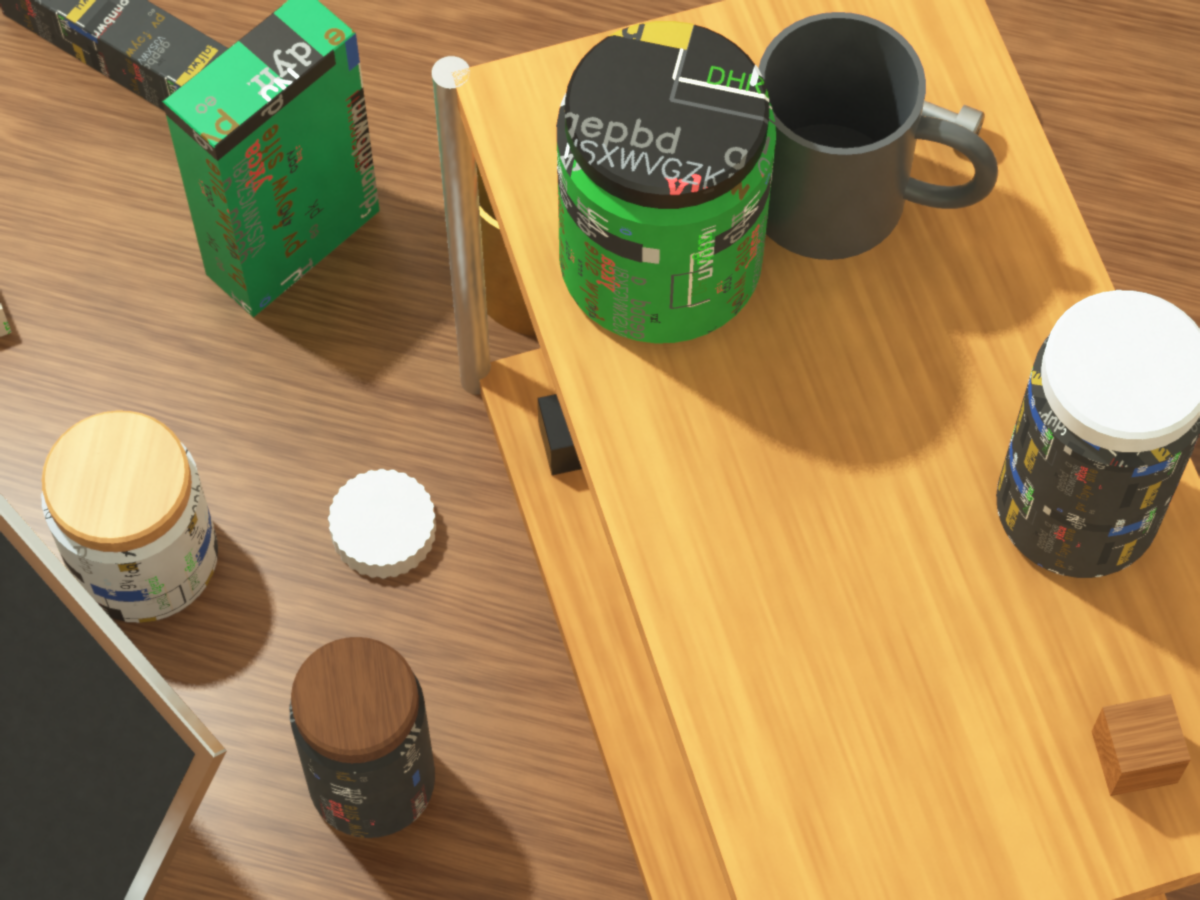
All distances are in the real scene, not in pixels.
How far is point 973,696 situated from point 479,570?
41.4 cm

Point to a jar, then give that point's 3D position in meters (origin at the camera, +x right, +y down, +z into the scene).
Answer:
(129,515), at (-0.232, 0.032, 1.394)

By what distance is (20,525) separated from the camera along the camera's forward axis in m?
1.29

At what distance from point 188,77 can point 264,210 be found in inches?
5.36

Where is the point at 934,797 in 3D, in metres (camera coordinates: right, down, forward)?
(0.133, 0.138, 1.122)

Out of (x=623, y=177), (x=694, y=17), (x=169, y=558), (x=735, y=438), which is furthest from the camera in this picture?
(x=169, y=558)

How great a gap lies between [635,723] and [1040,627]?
334 mm

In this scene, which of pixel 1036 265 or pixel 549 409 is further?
pixel 549 409

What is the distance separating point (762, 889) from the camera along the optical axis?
1.10 meters

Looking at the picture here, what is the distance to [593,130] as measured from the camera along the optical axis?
1111mm

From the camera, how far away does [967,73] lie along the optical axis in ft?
4.17

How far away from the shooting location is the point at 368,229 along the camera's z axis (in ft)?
5.20

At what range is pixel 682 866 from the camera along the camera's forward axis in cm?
140.5

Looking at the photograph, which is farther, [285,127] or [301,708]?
[285,127]

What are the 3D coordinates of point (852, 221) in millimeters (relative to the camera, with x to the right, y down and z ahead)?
(107, -97, 1201)

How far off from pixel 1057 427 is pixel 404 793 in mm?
450

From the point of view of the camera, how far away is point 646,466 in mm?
1185

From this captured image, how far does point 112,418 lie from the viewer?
55.81 inches
